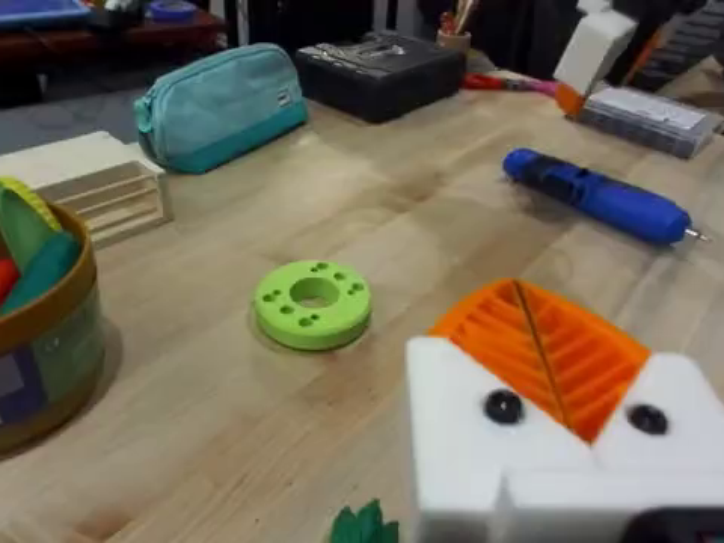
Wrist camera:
Prompt: How far away does the spot at (217,27) sit from the point where this was shot?
Response: Roughly 150.0 cm.

Prompt: Is it the spot at (319,266) or the spot at (100,341) that's farther from the camera?
Response: The spot at (319,266), by depth.

Prompt: Say how far the spot at (100,341) is from the spot at (138,401).
Response: About 4.5 cm.

Prompt: Please tell me the depth of the spot at (168,350) as seen from the camera.
Response: I'd say 38.9 cm.

Prompt: distance camera the spot at (153,518)
Response: I'd say 29.3 cm.

Prompt: Is the spot at (138,401) nearer the camera than the spot at (693,61), or is it the reverse?
Response: It looks like the spot at (138,401) is nearer.

Prompt: Can you estimate how far the spot at (168,350) is from the spot at (153,518)?
Response: That's roughly 12.5 cm.

